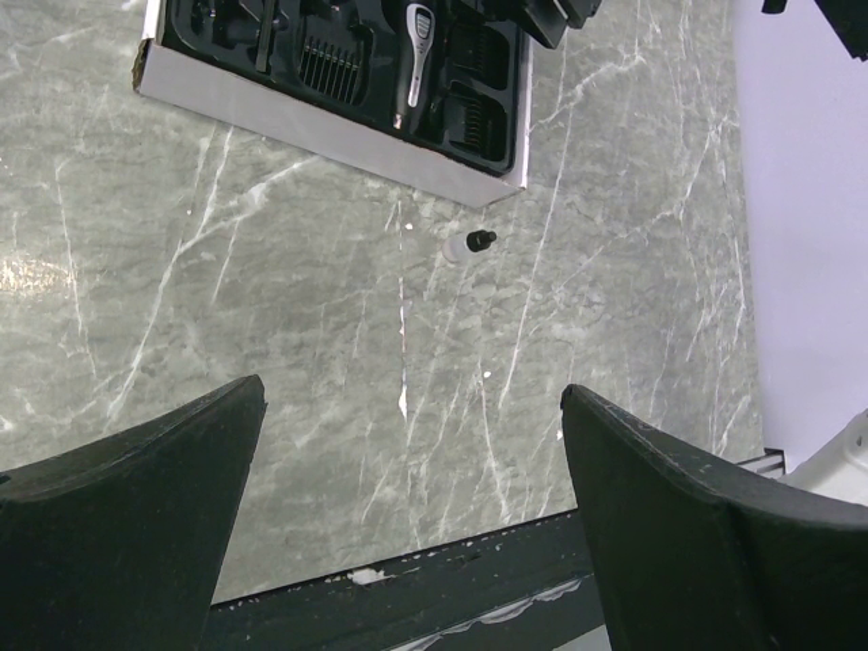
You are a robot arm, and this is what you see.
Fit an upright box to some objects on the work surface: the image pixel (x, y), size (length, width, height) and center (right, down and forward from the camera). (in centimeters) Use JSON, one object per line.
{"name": "small clear bottle", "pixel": [459, 248], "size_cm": [2.4, 2.0, 5.1], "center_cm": [2.9, -6.5, 43.0]}

